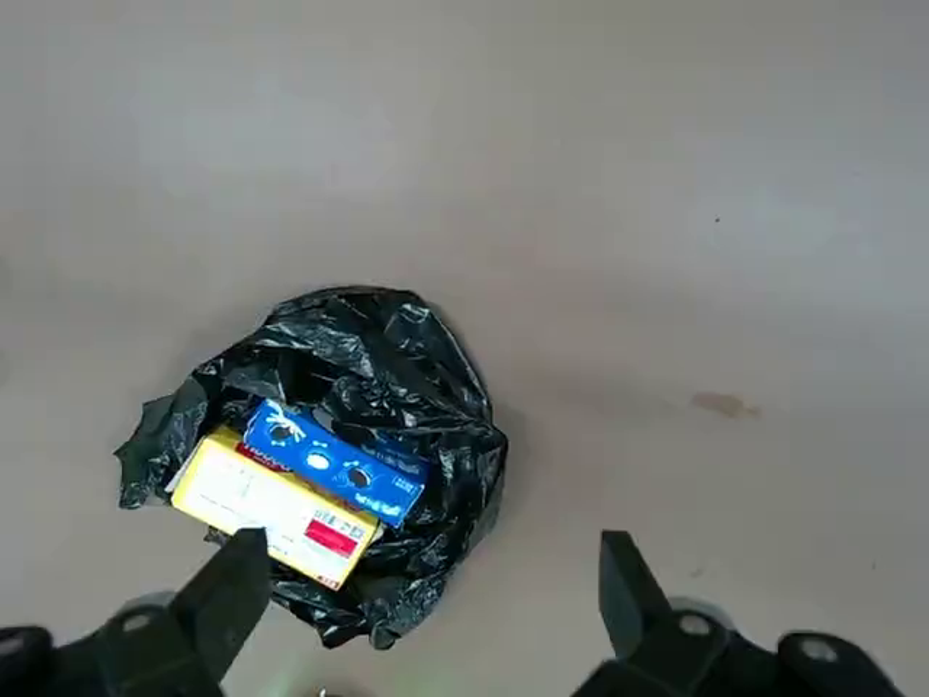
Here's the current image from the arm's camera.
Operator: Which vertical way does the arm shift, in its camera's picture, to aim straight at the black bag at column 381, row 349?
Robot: up
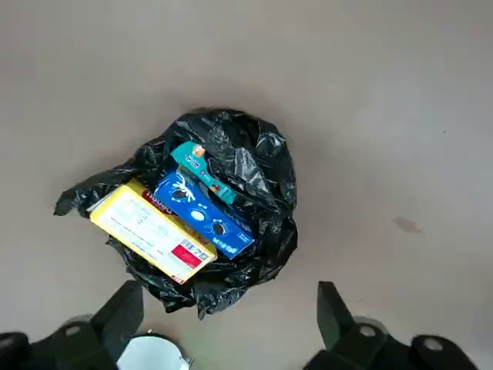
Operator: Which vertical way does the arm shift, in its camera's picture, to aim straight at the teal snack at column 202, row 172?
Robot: up
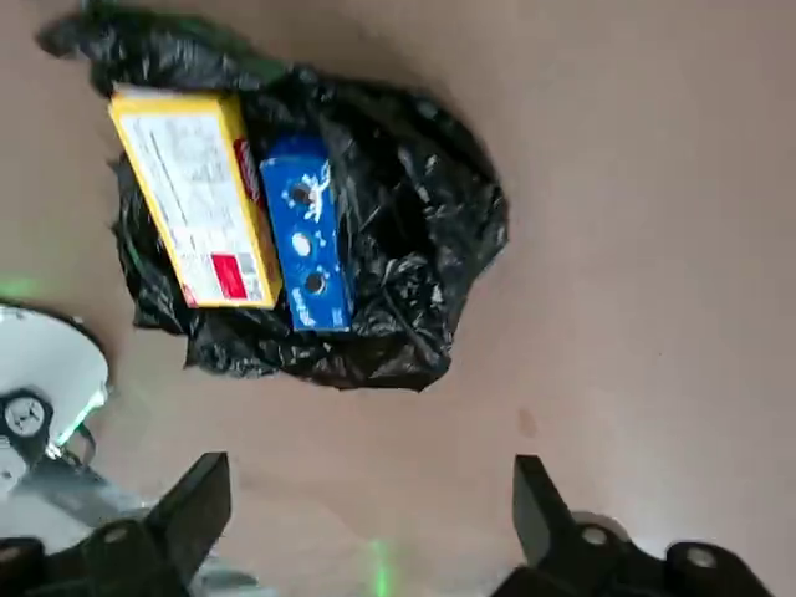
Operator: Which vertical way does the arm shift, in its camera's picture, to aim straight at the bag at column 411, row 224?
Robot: up
